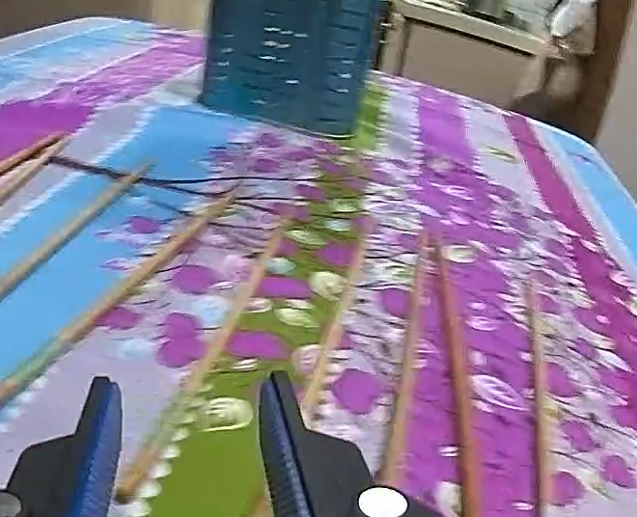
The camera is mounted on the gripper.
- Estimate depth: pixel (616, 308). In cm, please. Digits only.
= 36.7
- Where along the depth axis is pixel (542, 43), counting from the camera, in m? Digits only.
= 1.633
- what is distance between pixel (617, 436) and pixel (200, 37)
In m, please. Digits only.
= 0.767
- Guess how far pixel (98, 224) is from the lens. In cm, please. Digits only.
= 31.0
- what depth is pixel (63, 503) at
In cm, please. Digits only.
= 7.6
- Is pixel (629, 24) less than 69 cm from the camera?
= No.
